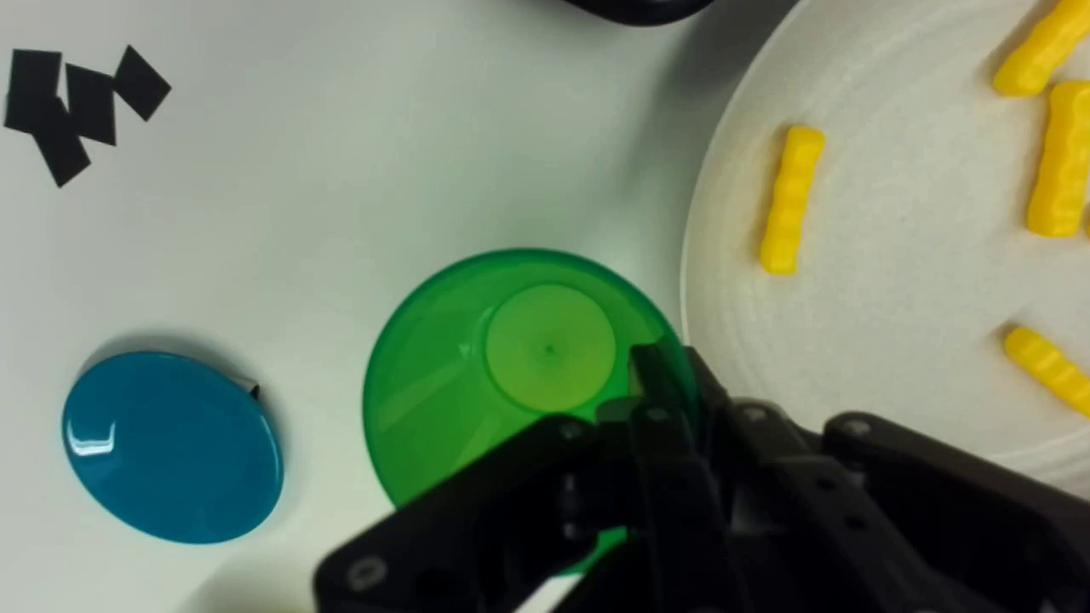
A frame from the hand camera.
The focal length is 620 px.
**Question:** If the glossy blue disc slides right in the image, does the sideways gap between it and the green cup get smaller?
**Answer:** yes

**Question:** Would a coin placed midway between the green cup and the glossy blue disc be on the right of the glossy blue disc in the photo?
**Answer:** yes

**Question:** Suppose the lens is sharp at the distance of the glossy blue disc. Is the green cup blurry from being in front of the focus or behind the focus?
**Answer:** in front of the focus

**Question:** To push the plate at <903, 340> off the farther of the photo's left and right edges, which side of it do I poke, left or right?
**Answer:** right

